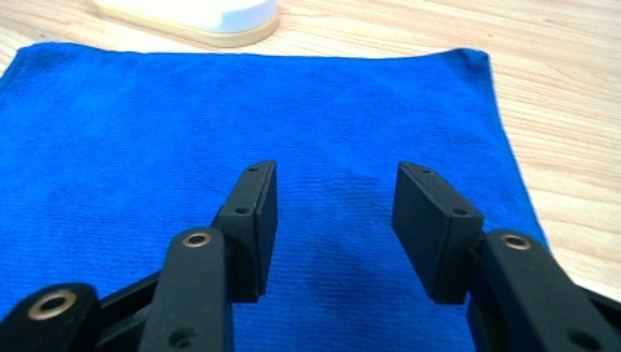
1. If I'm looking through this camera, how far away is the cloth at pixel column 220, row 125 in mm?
Roughly 180 mm.
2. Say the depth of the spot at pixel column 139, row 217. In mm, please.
Roughly 147 mm.
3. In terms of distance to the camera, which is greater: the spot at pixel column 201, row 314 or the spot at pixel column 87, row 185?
The spot at pixel column 87, row 185.
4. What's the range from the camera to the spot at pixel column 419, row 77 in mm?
Roughly 200 mm.
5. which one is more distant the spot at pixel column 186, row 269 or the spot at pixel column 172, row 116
The spot at pixel column 172, row 116.
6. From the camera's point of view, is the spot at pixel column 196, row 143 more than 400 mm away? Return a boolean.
False
